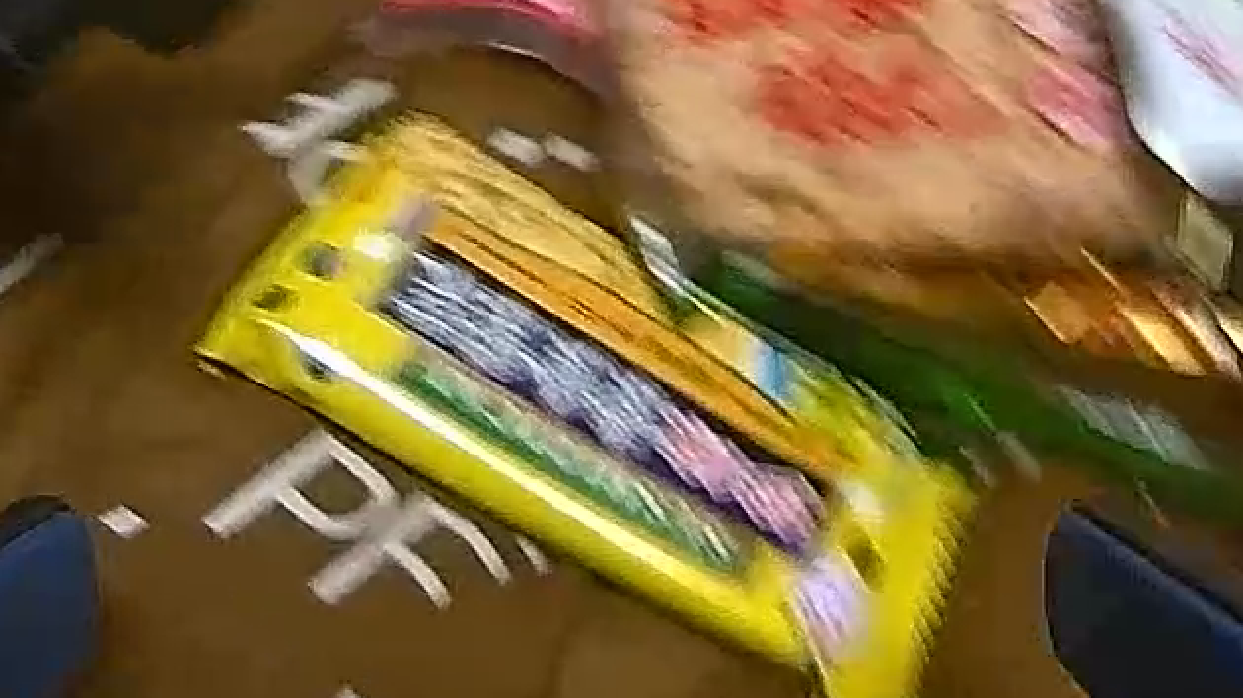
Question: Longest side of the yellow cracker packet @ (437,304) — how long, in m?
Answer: 0.109 m

